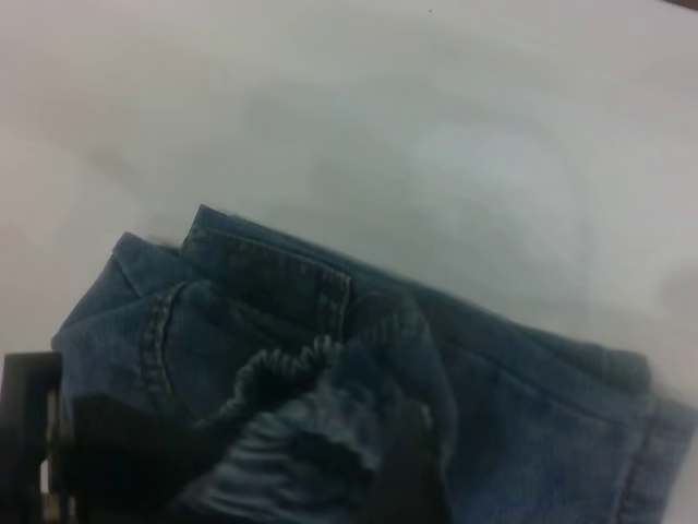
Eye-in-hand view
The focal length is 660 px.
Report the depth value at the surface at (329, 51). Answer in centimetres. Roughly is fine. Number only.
35
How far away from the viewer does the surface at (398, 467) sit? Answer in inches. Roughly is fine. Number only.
4
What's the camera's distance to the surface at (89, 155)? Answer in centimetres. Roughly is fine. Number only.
41
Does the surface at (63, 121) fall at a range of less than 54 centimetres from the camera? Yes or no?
Yes
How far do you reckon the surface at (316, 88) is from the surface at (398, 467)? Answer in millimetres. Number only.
285
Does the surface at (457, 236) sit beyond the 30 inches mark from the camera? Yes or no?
No
